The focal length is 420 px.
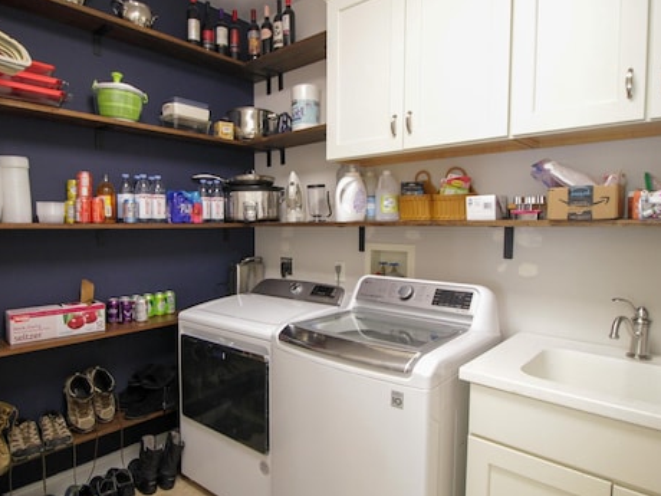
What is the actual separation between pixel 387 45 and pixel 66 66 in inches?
59.2

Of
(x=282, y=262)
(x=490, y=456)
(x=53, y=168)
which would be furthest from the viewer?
(x=282, y=262)

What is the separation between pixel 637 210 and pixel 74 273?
7.58ft

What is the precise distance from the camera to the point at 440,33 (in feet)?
5.37

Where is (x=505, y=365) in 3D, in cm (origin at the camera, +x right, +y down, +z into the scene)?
(55, 38, 139)

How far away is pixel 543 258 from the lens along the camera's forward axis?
177 cm

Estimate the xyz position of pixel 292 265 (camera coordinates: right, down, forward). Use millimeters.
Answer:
(-249, 110, 2627)

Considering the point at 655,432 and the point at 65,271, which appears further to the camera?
the point at 65,271

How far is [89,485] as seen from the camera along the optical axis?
1952 mm

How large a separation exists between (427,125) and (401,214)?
425 millimetres

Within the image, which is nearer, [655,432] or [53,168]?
[655,432]

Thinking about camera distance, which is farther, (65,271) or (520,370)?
(65,271)

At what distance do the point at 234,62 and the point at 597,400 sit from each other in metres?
2.31

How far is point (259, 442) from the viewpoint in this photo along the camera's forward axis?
1758 millimetres

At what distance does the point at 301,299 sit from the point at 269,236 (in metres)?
0.69

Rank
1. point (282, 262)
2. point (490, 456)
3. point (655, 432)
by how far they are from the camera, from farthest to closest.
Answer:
1. point (282, 262)
2. point (490, 456)
3. point (655, 432)

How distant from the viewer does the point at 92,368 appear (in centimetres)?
201

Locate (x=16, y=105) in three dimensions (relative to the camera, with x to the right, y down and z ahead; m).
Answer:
(-1.25, -0.57, 1.56)

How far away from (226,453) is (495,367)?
1.29m

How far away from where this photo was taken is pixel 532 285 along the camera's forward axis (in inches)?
70.6

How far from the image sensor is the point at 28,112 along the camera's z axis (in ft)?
5.59

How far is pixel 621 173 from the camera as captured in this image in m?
1.58

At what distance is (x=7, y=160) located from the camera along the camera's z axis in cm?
159
